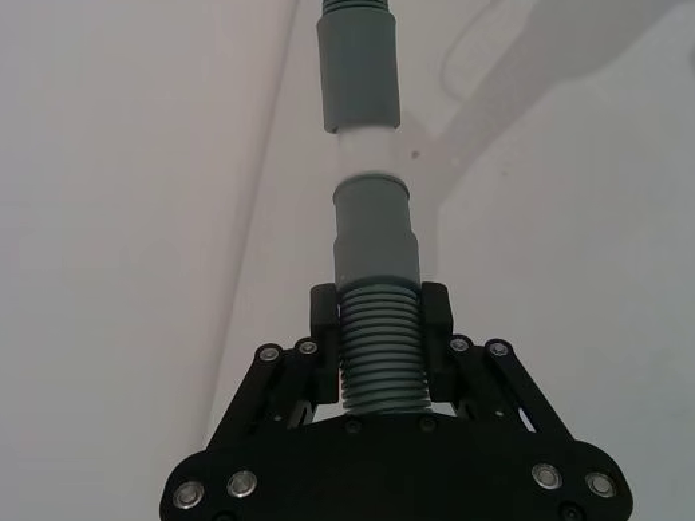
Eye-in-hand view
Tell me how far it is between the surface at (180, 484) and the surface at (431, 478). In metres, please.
0.049m

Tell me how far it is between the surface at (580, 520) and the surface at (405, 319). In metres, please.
0.067m

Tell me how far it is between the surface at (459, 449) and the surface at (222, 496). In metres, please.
0.047m

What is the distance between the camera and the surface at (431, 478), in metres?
0.101m

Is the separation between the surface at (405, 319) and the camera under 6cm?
No

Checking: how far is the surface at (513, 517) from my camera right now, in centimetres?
9.5cm

